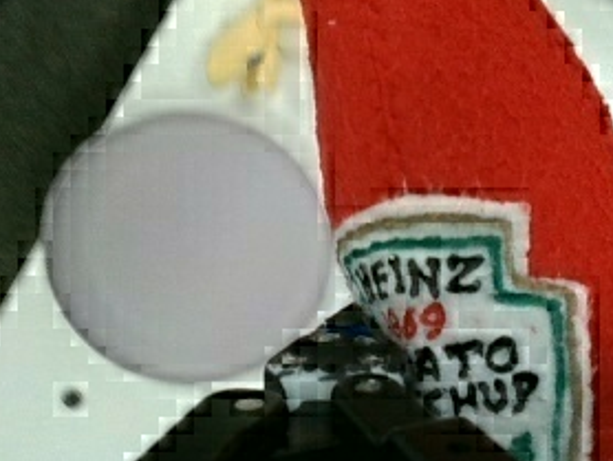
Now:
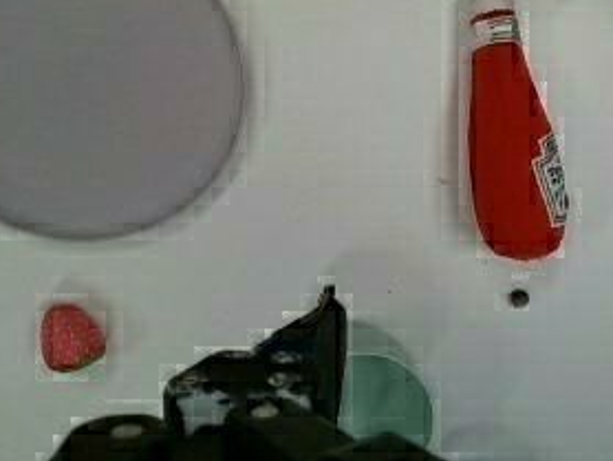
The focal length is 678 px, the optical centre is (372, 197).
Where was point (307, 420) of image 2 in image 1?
on the gripper
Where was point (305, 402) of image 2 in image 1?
on the gripper
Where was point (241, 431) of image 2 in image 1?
on the gripper
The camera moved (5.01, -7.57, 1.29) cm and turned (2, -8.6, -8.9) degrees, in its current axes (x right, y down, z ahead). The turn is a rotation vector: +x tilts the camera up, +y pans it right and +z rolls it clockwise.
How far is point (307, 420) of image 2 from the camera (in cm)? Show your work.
Match in image 1: it moves with the camera, so can't triangulate
Depth ≈ 9.9 cm
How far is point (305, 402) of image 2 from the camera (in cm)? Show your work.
Match in image 1: it moves with the camera, so can't triangulate
Depth ≈ 10.8 cm
